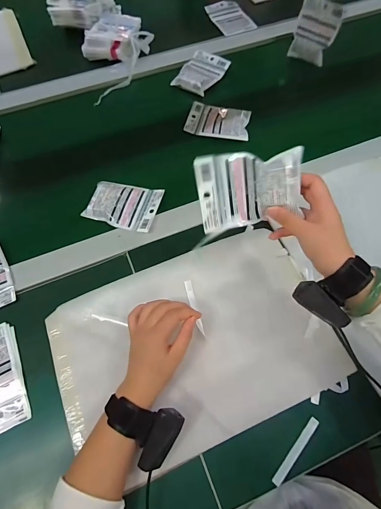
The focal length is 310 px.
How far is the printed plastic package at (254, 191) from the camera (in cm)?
39.5
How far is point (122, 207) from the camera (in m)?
0.566
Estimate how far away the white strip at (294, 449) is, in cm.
41.2
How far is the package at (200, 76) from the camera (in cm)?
74.0
